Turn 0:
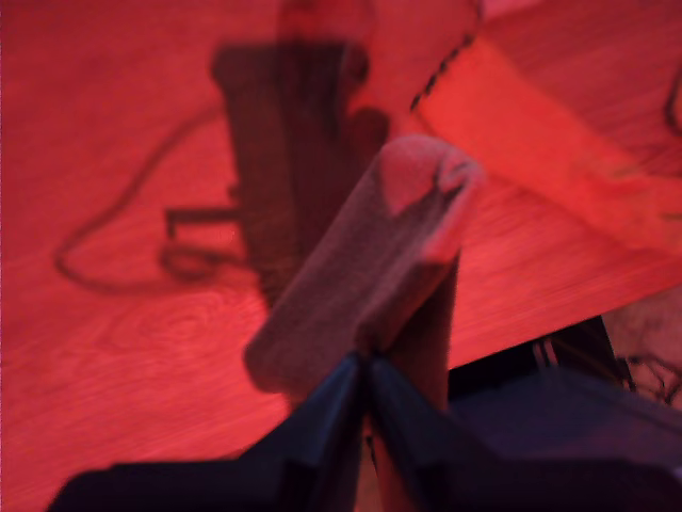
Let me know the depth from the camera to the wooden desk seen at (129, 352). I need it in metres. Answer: 0.320 metres
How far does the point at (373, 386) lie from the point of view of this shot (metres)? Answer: 0.111 metres
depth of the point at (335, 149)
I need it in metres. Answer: 0.312 metres
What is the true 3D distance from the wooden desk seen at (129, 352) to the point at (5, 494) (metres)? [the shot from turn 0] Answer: 0.134 metres
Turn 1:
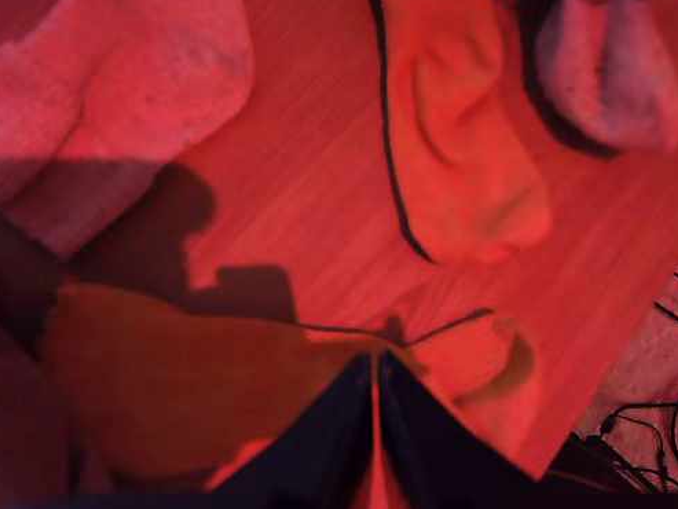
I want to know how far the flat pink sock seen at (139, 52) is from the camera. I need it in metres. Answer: 0.275 metres
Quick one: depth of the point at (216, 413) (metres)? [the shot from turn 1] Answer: 0.247 metres
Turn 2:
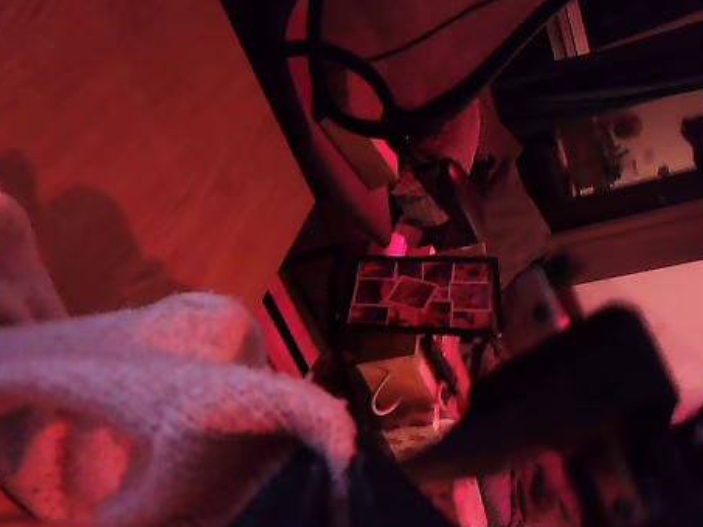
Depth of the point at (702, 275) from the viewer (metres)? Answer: 2.756 metres
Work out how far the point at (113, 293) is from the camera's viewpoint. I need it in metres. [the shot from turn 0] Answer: 0.315 metres
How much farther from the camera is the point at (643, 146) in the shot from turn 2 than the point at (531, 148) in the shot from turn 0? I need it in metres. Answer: 2.435 metres
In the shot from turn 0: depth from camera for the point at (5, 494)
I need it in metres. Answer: 0.327 metres
